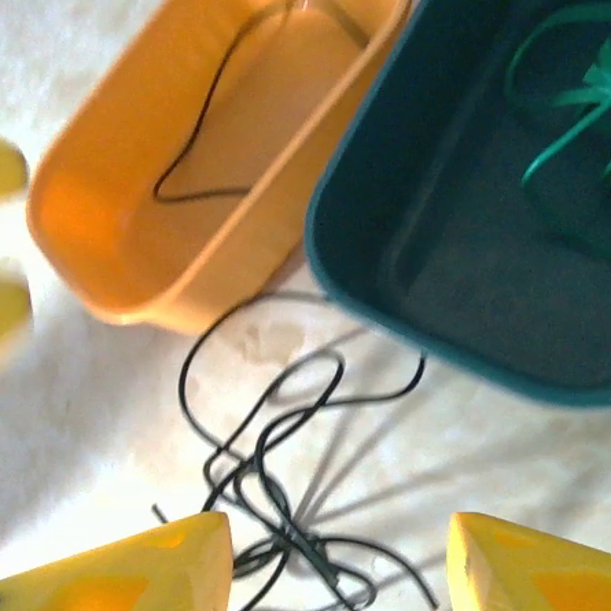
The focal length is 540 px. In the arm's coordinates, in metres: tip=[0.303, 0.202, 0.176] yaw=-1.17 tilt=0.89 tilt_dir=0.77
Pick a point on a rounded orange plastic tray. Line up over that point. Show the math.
Rounded orange plastic tray: at (117, 206)
Where the gripper would land: (490, 538)
Offset right in the picture ≈ -0.216 m
Offset up in the picture ≈ 0.206 m
Picture right, in the arm's axes = (cos(yaw), sin(yaw)) = (cos(-1.17), sin(-1.17)) = (0.390, -0.921)
Picture up, in the arm's axes = (-sin(yaw), cos(yaw)) = (0.921, 0.390)
Move = offset right · picture right + offset up · picture up = -0.216 · (0.390, -0.921) + 0.206 · (0.921, 0.390) = (0.105, 0.279) m
New position = tip + move = (0.303, 0.202) + (0.105, 0.279) = (0.408, 0.481) m
Length of the move = √(0.105² + 0.279²) = 0.298 m
Lined up already (within 0.02 m)? 0.298 ≥ 0.02, so no
